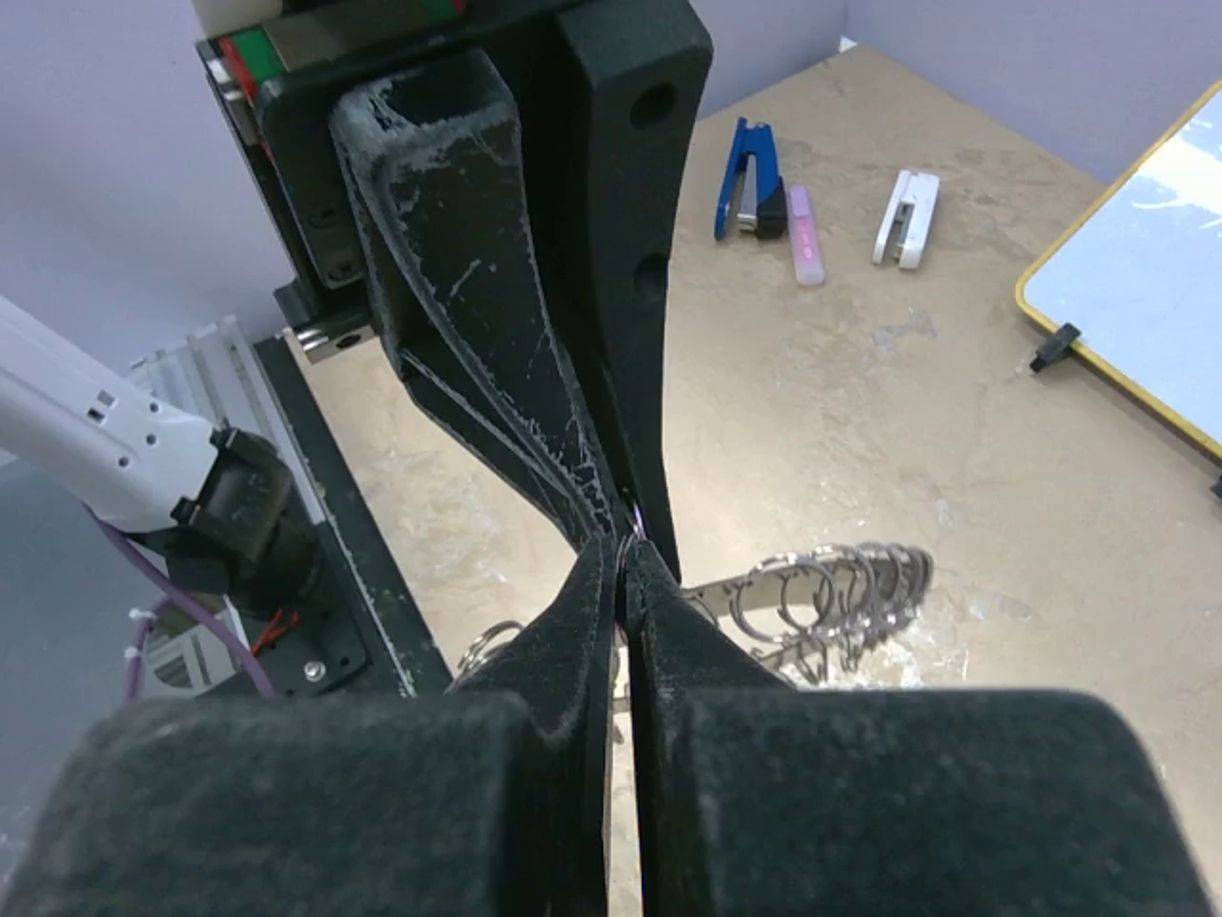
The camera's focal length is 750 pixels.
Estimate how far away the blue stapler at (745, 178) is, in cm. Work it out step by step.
Real size ≈ 5.4 cm
Opposite edges: (724, 178), (779, 178)
Size in the image = 779 − 724 = 55 px
Depth = focal length × real size / size in the image = 750 × 5.4 / 55 = 73.6 cm
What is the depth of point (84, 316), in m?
0.633
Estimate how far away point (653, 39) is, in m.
0.101
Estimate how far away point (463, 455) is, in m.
0.603
